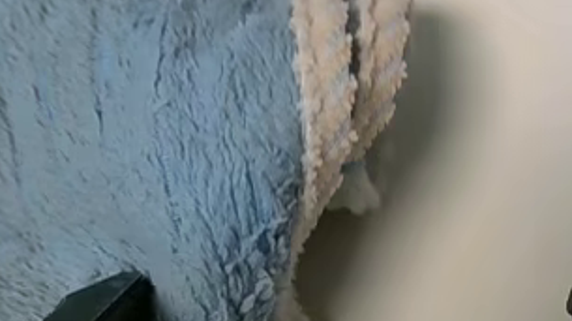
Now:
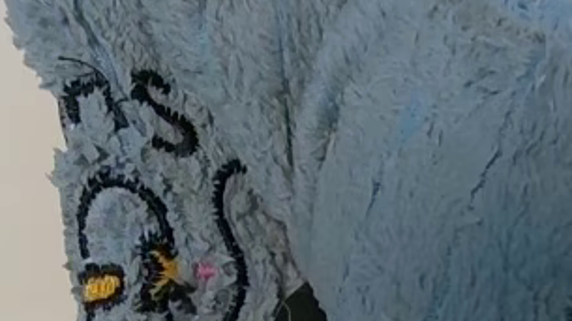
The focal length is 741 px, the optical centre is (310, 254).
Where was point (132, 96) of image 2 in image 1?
moved
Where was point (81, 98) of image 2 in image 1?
moved
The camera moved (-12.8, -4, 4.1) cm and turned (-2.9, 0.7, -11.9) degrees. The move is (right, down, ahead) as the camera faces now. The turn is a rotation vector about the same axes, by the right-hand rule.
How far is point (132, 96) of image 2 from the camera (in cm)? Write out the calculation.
Same point in image 1: it moved, so can't triangulate
Depth by eye ≈ 11.8 cm
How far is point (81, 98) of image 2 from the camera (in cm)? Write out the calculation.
Same point in image 1: it moved, so can't triangulate
Depth by eye ≈ 12.1 cm
